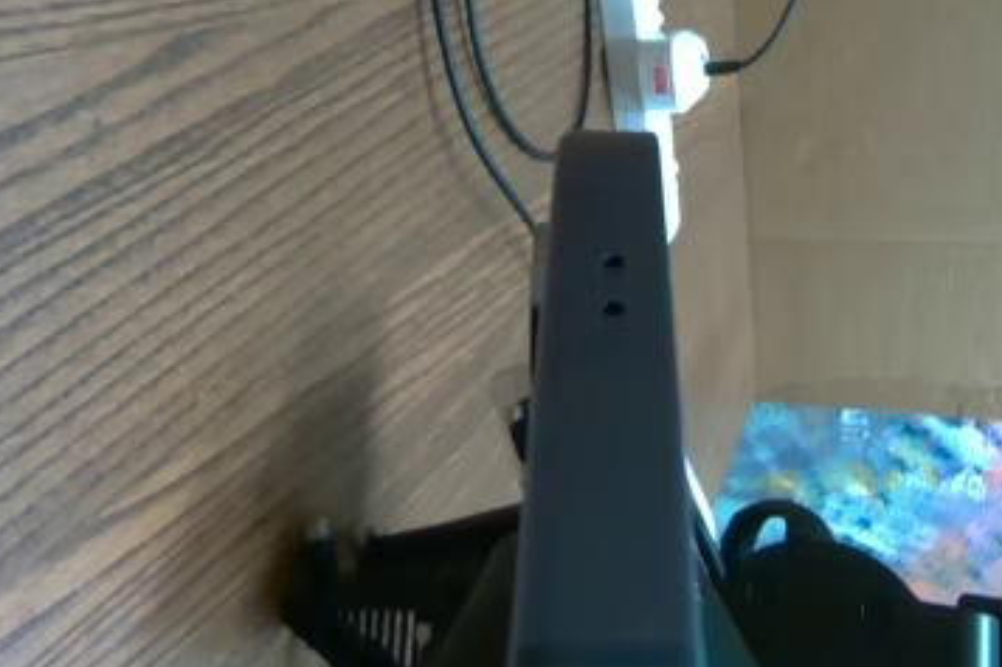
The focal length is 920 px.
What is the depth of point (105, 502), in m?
0.251
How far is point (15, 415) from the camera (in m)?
0.226
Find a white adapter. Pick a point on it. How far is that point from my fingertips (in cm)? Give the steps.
Where the fingertips would meet: at (601, 582), depth ≈ 9.5 cm
White adapter: at (654, 60), depth ≈ 59.0 cm
Ahead = object depth − fingertip depth = 59.0 − 9.5 = 49.5 cm
Right of the fingertips ≈ 2.9 cm
Down from the fingertips ≈ -16.1 cm
Distance = √(ahead² + right² + down²) = √(49.5² + 2.9² + (-16.1)²) = 52.1 cm
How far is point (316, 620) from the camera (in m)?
0.314
